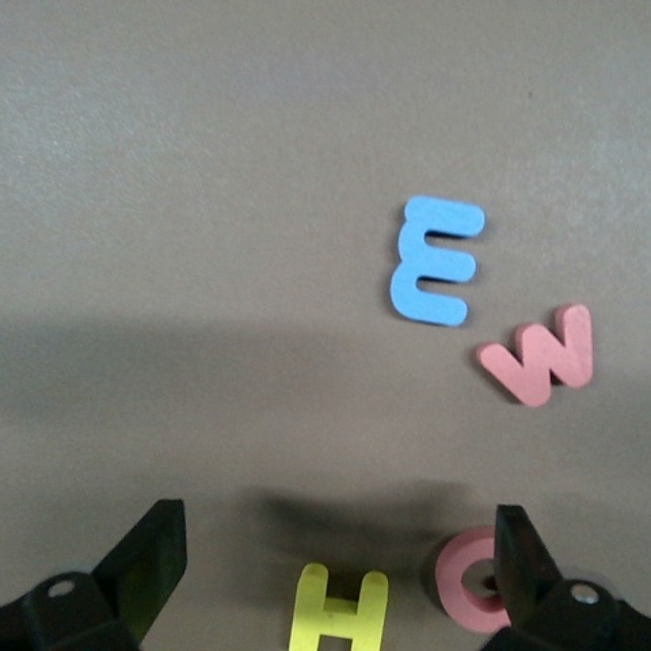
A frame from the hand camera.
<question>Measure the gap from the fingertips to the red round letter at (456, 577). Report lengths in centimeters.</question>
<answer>Approximately 4.0 cm</answer>
